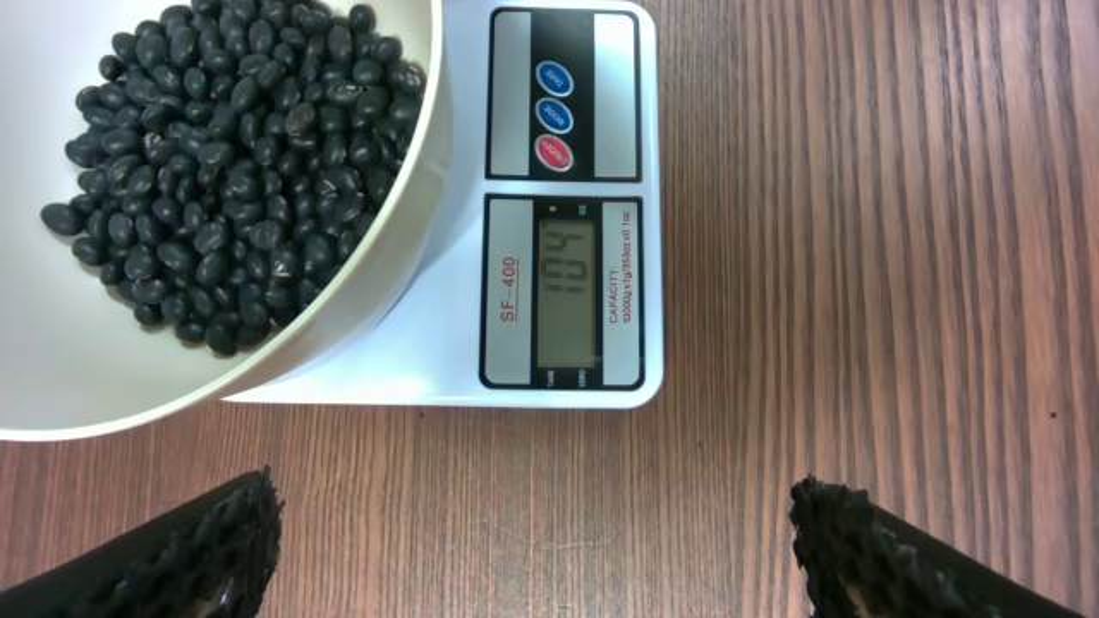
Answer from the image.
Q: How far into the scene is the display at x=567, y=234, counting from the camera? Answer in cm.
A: The display at x=567, y=234 sits about 19.6 centimetres away.
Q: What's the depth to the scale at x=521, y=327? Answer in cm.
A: It's roughly 19.1 centimetres from the lens.
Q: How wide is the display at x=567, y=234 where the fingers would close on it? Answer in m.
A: I'd say 0.020 metres.
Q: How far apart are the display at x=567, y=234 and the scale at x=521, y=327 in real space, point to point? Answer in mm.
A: They're about 36 millimetres apart.
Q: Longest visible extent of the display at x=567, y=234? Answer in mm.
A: Estimated 52 millimetres.
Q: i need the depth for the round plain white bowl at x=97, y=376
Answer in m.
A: Close to 0.156 metres.
